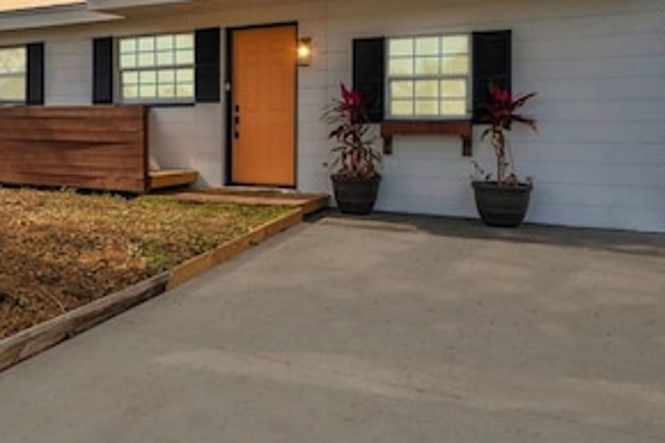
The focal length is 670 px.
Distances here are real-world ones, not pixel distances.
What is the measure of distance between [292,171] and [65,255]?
3.88 metres

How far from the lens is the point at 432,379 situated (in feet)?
10.4

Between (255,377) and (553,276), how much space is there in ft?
9.02

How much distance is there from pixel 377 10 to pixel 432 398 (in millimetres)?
5341

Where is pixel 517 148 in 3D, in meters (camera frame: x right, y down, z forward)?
(1.82, -0.79, 7.17)

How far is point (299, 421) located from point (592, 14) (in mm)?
5512

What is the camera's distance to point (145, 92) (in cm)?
854

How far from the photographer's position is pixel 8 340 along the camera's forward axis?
3024 mm

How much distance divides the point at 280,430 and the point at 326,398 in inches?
13.5

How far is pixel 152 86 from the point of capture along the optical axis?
8491 millimetres

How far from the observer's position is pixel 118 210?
21.7 feet

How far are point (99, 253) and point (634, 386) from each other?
329 cm

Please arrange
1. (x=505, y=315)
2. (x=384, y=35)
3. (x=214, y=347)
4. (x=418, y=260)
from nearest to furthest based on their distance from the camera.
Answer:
1. (x=214, y=347)
2. (x=505, y=315)
3. (x=418, y=260)
4. (x=384, y=35)

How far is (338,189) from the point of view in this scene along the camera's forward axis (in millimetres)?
7350

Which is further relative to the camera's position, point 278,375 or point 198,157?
point 198,157

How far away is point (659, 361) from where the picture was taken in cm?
354

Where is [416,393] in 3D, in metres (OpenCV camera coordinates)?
(0.32, 0.69, 3.01)

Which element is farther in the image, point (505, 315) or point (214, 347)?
point (505, 315)

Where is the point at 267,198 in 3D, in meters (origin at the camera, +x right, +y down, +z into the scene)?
(-0.76, -0.27, 7.51)

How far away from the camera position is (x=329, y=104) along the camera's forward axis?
25.2ft

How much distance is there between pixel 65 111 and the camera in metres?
7.75

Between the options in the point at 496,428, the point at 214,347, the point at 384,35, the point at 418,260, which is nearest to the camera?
the point at 496,428

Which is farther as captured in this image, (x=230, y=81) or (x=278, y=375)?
(x=230, y=81)
